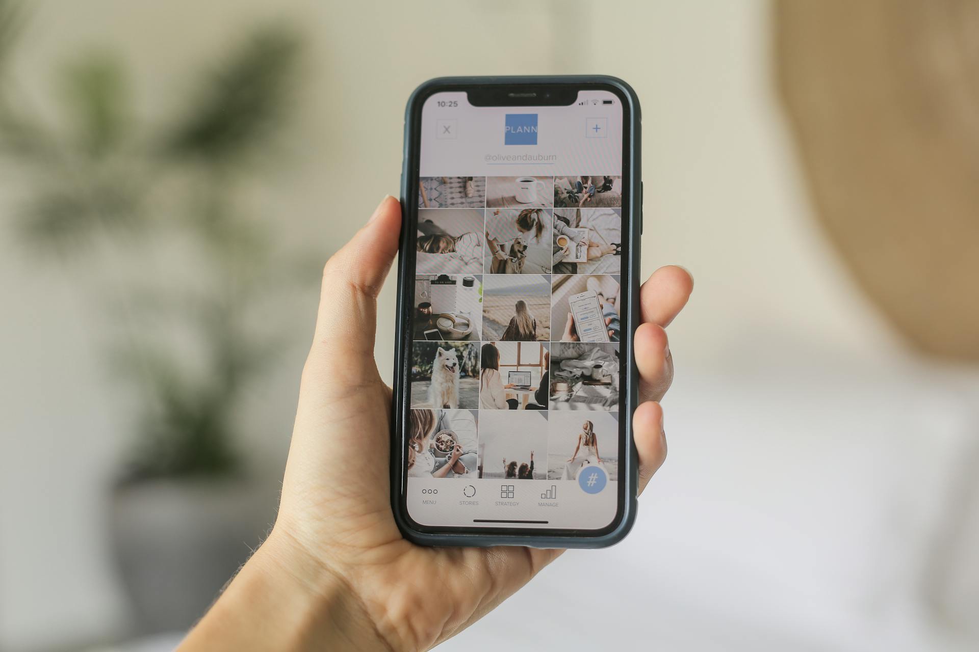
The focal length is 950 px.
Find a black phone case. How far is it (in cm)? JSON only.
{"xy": [625, 345], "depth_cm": 29.5}
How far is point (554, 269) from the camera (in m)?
0.299
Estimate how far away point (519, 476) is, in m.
0.290
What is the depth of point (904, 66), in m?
0.425
